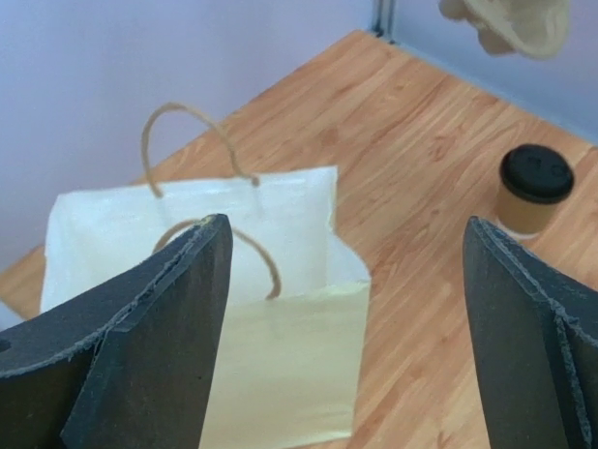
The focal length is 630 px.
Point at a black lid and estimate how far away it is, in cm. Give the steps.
Pixel: (536, 173)
Opposite edges: (501, 162), (573, 186)
Size in the image = √((573 - 501)² + (186 - 162)²) = 76 px
Actual size ≈ 8.5 cm
Distance from the camera = focal length × actual size / size in the image = 630 × 8.5 / 76 = 70.5 cm
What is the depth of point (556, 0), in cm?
45.4
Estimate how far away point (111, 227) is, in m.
0.48
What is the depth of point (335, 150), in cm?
89.0
